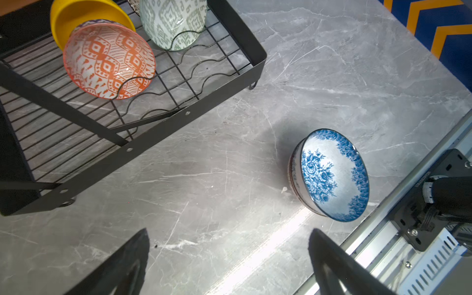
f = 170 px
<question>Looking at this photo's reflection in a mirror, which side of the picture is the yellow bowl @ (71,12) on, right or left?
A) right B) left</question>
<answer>A</answer>
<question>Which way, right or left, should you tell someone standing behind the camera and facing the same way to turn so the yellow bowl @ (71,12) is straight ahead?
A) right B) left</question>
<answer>B</answer>
